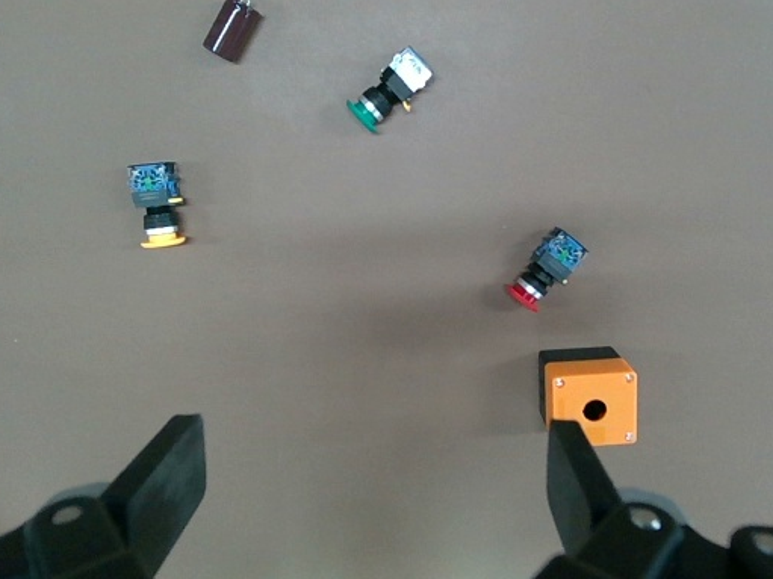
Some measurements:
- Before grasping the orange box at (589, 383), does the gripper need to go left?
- No
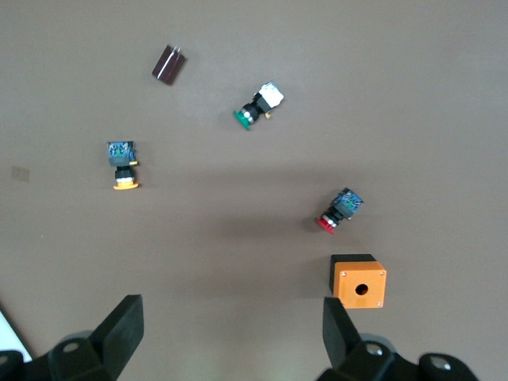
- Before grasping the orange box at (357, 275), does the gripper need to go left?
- No
